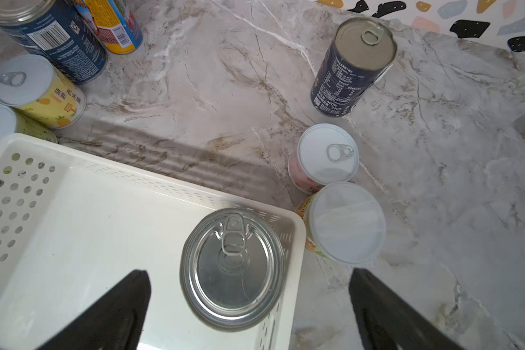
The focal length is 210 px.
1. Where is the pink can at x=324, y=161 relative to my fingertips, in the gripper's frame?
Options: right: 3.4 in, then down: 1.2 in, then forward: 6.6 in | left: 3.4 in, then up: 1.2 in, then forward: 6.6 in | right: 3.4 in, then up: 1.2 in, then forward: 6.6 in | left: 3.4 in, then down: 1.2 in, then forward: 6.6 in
right: 3.4 in, then down: 1.2 in, then forward: 6.6 in
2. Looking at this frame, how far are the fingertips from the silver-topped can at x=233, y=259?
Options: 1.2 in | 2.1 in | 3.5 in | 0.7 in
3.5 in
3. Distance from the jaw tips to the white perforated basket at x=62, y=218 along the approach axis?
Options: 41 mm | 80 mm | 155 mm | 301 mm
155 mm
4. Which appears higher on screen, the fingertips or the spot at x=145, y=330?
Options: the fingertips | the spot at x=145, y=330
the fingertips
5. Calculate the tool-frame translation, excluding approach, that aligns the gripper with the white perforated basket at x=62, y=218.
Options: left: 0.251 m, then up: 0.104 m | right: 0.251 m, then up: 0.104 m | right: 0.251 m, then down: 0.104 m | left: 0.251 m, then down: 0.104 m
left: 0.251 m, then down: 0.104 m
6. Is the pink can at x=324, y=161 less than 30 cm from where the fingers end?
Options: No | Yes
Yes
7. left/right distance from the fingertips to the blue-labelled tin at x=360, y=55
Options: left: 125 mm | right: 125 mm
right: 125 mm
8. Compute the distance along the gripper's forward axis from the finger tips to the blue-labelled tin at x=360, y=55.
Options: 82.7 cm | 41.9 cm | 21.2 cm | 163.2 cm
21.2 cm
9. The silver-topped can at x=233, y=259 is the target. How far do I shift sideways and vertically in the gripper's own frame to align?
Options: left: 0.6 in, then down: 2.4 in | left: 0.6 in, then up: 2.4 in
left: 0.6 in, then down: 2.4 in
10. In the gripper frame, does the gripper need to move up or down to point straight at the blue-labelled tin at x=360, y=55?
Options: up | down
up
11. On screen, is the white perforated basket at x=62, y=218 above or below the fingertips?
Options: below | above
above
